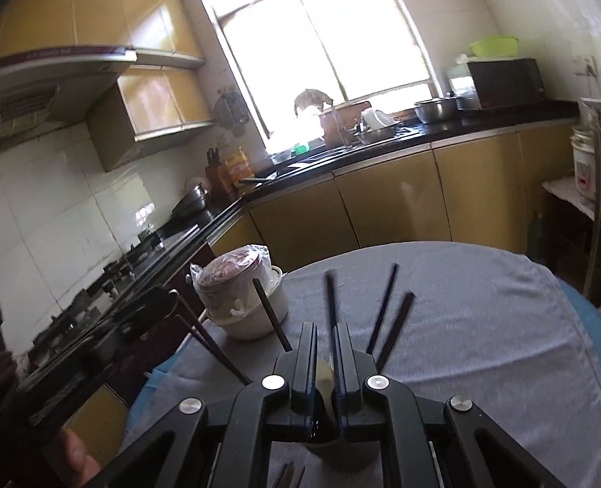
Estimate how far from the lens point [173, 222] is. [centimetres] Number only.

140.4

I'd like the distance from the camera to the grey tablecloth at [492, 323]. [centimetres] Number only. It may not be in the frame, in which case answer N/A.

30.6

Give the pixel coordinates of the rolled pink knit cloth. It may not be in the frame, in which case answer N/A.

N/A

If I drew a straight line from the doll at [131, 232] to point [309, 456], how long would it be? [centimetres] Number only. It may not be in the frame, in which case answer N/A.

N/A

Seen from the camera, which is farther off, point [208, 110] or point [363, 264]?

point [208, 110]

